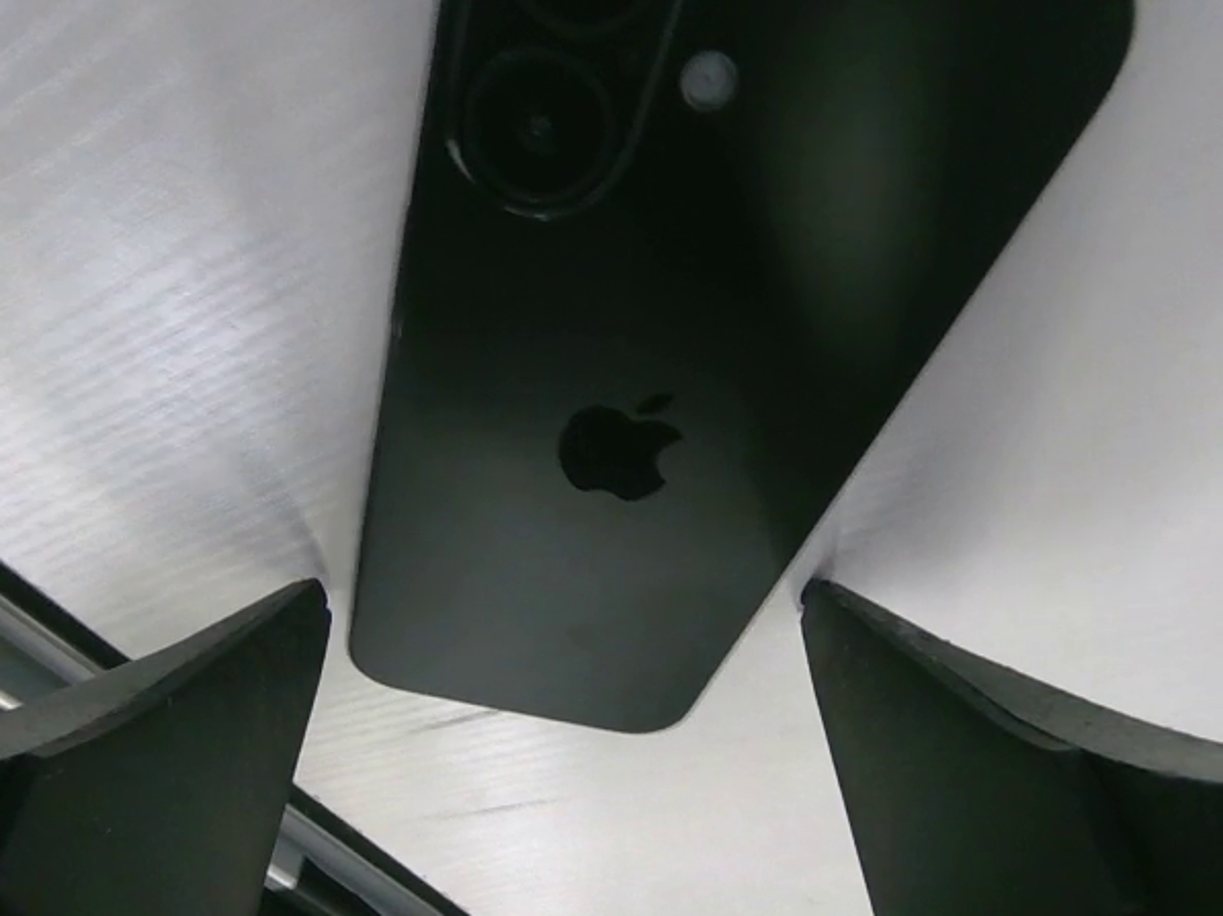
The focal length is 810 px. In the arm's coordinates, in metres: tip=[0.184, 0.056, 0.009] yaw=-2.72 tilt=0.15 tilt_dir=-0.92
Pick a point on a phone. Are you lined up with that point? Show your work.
Phone: pixel (705, 224)
Going straight down, the gripper lands at: (563, 597)
Error right in the picture ≈ 0.018 m
Error up in the picture ≈ 0.072 m
Picture right, in the arm's axes = (cos(yaw), sin(yaw)) = (cos(-2.72), sin(-2.72)) = (-0.912, -0.409)
Picture up, in the arm's axes = (-sin(yaw), cos(yaw)) = (0.409, -0.912)
Move = error right × picture right + error up × picture up = 0.018 × (-0.912, -0.409) + 0.072 × (0.409, -0.912) = (0.013, -0.073) m
New position = tip + move = (0.184, 0.056) + (0.013, -0.073) = (0.197, -0.017) m
Distance to move = √(0.013² + (-0.073)²) = 0.074 m
Lined up (within 0.02 m)? 0.074 ≥ 0.02, so no
